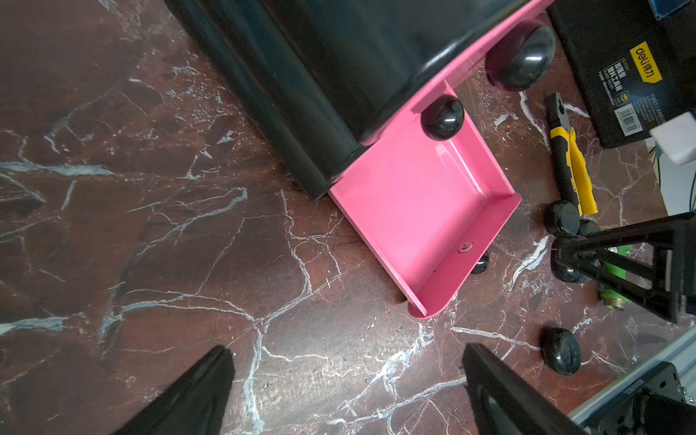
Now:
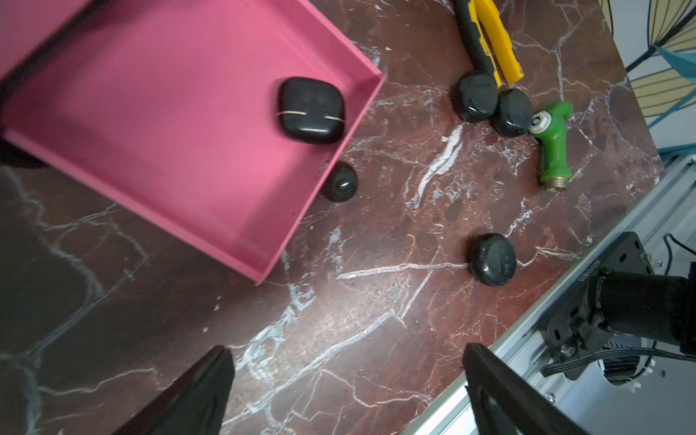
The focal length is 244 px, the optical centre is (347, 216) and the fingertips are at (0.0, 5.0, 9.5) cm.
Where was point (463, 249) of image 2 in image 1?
[538, 335]
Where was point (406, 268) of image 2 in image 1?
[497, 337]
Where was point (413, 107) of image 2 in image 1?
[517, 214]
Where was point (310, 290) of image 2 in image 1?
[431, 332]
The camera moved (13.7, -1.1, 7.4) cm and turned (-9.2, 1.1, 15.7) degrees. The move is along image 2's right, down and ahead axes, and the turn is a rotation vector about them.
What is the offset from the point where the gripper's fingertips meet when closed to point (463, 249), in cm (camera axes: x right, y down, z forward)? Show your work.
Match in image 1: (538, 335)
Lens distortion: small
With the camera's turn undone = (538, 335) rotated by (9.2, -1.1, -15.7) degrees = (541, 238)
Shift in x = 541 - 463 = 78 px
Pixels from centre = 541 - 347 = 194 px
Depth = (focal length * move right - pixels from centre * move ahead) / shift = (244 * 13.7 - 194 * 7.4) / 78 = (3342.8 - 1435.6) / 78 = 1907.2 / 78 = 24.5 cm
Right of the camera = (x - centre x) * depth / focal length = (463 - 347) * 24.5 / 244 = 11.6 cm
Down from the camera = (y - centre y) * depth / focal length = (249 - 216) * 24.5 / 244 = 3.3 cm
Offset = (right, down, depth) - fingertips = (11.6, 3.3, 24.5) - (0.0, 5.0, 9.5) = (11.6, -1.7, 15.0) cm
Between the fingers? no
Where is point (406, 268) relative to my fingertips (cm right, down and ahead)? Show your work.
Match in image 1: (497, 337)
Lens distortion: small
With the camera's turn undone = (497, 337) rotated by (9.2, -1.1, -15.7) degrees = (504, 250)
Shift in x = 504 - 406 = 98 px
Pixels from centre = 504 - 347 = 157 px
Depth = (focal length * move right - pixels from centre * move ahead) / shift = (244 * 13.7 - 157 * 7.4) / 98 = (3342.8 - 1161.8) / 98 = 2181 / 98 = 22.3 cm
Right of the camera ≈ 5.4 cm
Down from the camera ≈ 4.5 cm
Offset = (right, down, depth) - fingertips = (5.4, 4.5, 22.3) - (0.0, 5.0, 9.5) = (5.4, -0.5, 12.8) cm
Between the fingers? no
